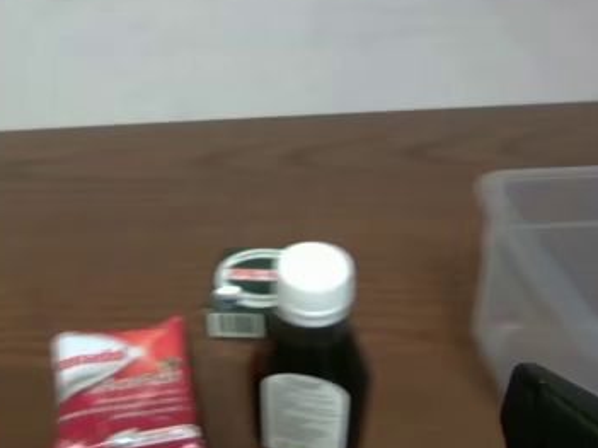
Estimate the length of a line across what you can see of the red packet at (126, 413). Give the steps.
Physical span ≈ 6.3 cm
Endpoints: (56, 424), (196, 404)
Span in the image = √((196 - 56)² + (424 - 404)²) = 141 px
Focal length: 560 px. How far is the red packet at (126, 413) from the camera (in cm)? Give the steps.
Depth = focal length · physical span / span in the image = 560 · 6.3 / 141 = 25.0 cm
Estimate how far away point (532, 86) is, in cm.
59.9
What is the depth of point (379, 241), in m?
0.414
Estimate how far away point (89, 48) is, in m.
0.580
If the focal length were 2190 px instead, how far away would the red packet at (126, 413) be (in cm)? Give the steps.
Depth = focal length · physical span / span in the image = 2190 · 6.3 / 141 = 97.9 cm
